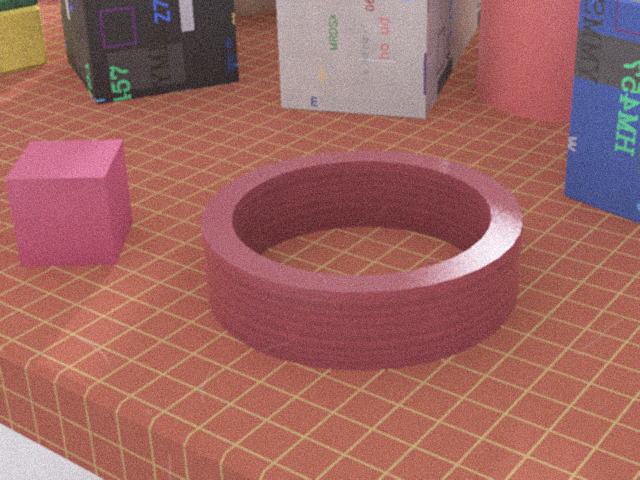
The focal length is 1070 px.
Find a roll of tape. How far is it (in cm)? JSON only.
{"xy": [362, 304], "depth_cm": 27.4}
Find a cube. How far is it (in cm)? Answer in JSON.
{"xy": [70, 203], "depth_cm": 33.0}
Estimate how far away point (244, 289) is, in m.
0.288
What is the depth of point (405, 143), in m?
0.423
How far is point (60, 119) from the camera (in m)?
0.459
